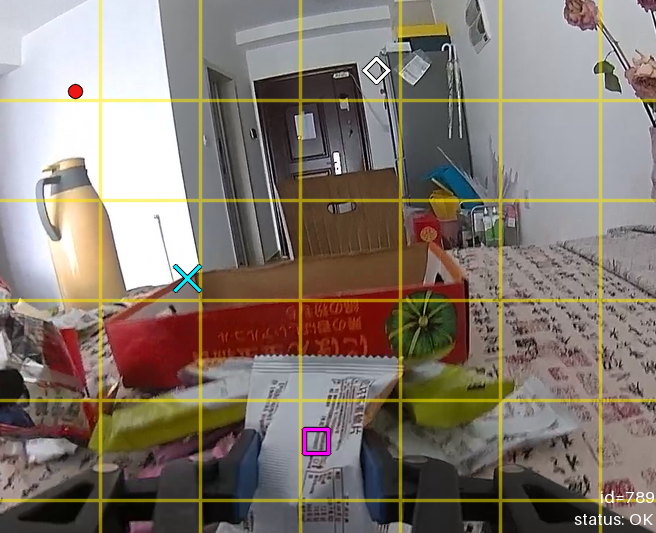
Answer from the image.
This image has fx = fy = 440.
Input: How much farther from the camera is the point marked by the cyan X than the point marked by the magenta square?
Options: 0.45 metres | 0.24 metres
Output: 0.45 metres
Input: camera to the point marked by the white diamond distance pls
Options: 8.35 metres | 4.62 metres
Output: 4.62 metres
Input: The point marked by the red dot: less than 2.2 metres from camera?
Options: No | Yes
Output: No
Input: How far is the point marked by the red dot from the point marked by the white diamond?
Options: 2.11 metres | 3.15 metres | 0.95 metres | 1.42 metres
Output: 3.15 metres
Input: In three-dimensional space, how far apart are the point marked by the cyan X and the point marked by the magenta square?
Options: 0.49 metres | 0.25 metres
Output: 0.49 metres
